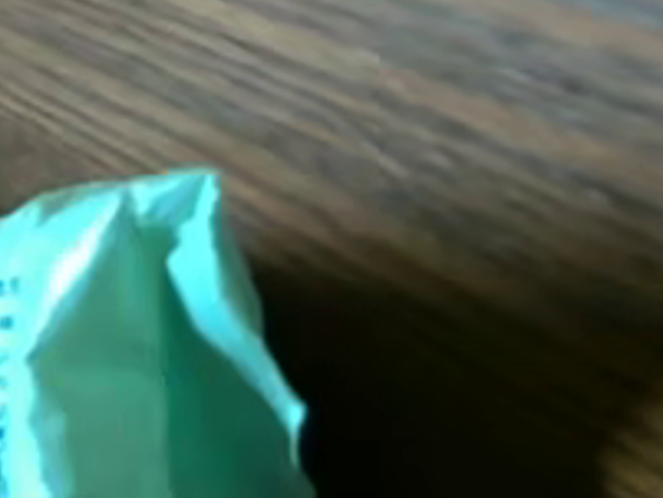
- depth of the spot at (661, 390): 67 millimetres.
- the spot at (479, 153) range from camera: 73 millimetres.
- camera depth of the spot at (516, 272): 73 millimetres.
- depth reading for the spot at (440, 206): 76 millimetres.
